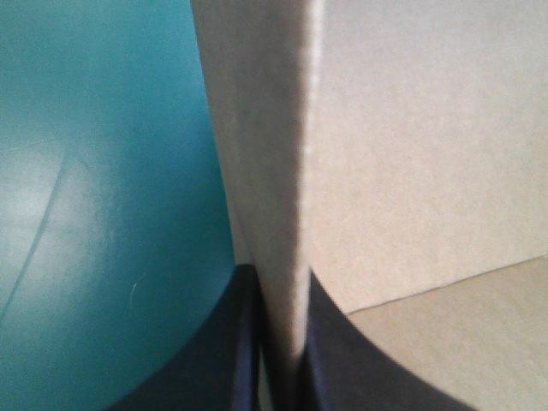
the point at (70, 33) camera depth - 0.29 m
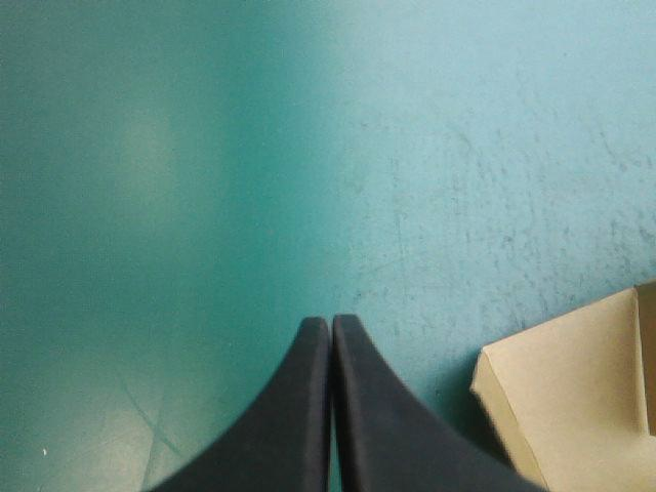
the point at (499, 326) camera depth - 0.34 m
